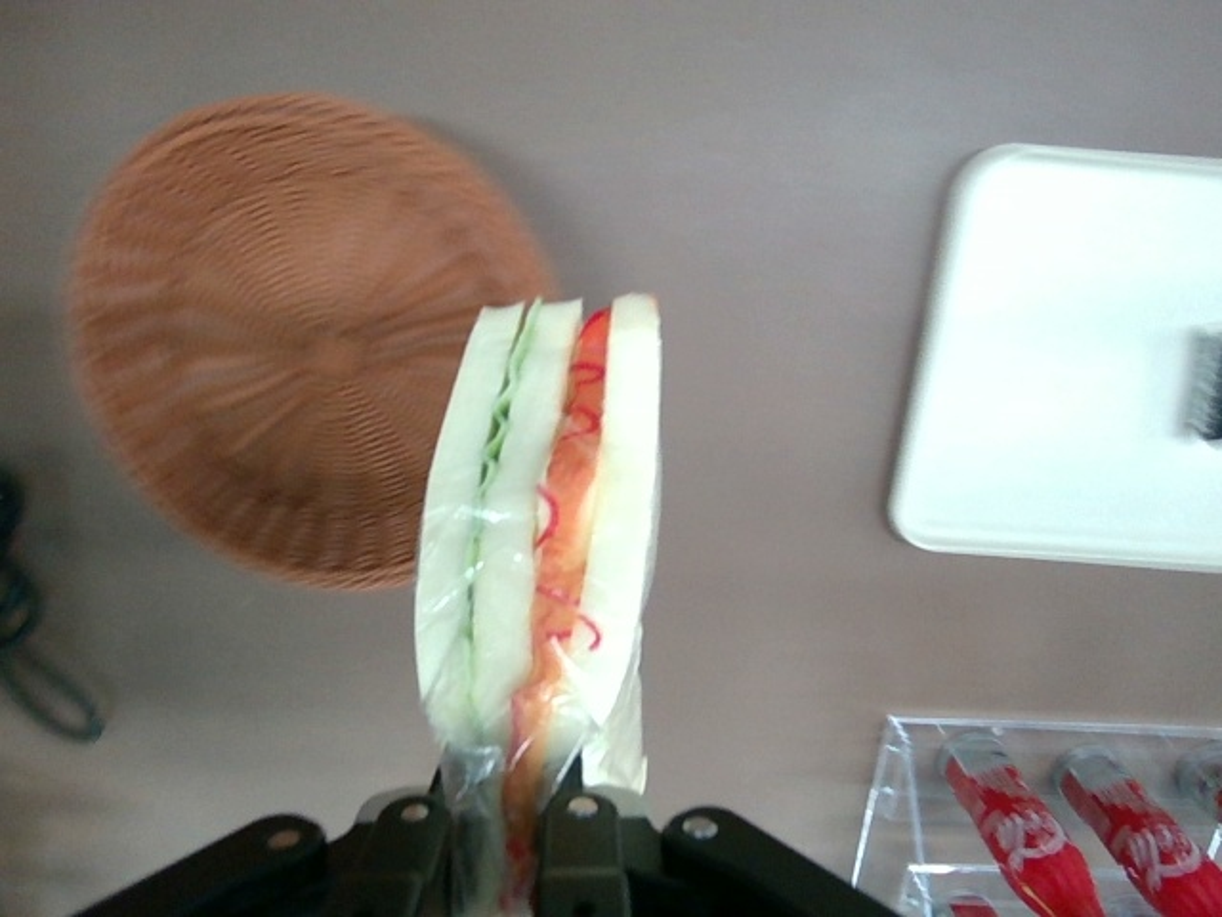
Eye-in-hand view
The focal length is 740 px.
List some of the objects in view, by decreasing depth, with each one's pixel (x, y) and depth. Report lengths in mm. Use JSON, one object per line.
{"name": "red cola bottle", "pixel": [1161, 862], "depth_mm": 482}
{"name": "red cola bottle", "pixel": [1033, 853], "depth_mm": 481}
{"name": "white plastic tray", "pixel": [1072, 289], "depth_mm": 474}
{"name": "brown wicker basket", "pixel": [275, 302], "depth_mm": 465}

